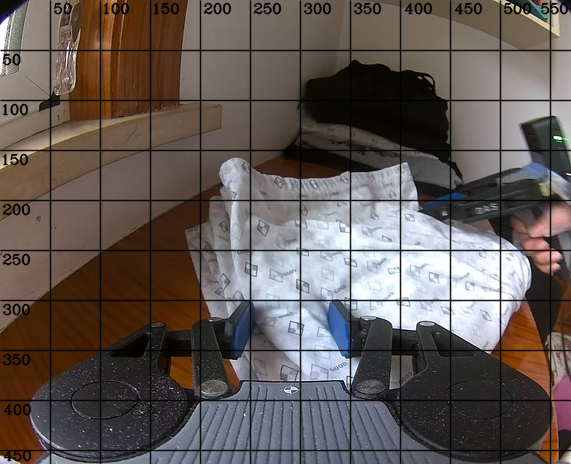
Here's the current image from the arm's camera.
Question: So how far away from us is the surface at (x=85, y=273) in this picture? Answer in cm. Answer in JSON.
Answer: {"result_cm": 17.8}

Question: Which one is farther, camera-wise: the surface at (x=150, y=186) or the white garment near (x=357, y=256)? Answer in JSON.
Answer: {"result": "surface at (x=150, y=186)"}

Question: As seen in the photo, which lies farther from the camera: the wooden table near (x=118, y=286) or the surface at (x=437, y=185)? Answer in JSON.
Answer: {"result": "surface at (x=437, y=185)"}

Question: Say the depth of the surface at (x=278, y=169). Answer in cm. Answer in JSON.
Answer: {"result_cm": 42.4}

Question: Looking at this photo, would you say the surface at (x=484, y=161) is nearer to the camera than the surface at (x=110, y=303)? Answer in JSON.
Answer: {"result": false}

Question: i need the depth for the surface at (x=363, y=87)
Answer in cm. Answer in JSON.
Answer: {"result_cm": 46.3}

